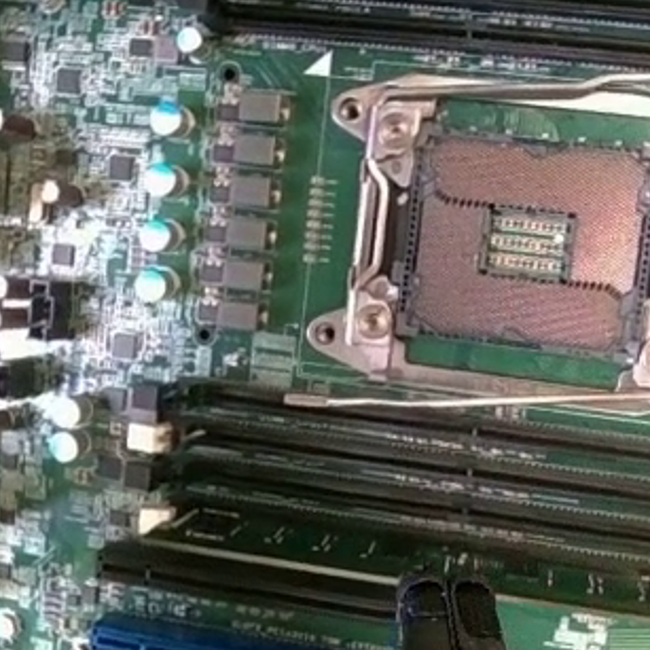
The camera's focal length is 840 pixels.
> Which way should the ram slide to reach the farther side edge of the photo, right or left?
left
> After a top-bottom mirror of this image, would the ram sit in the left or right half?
right
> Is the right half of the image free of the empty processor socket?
no
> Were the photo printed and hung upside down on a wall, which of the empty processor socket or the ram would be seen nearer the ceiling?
the ram
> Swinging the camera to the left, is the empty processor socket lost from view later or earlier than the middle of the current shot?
earlier
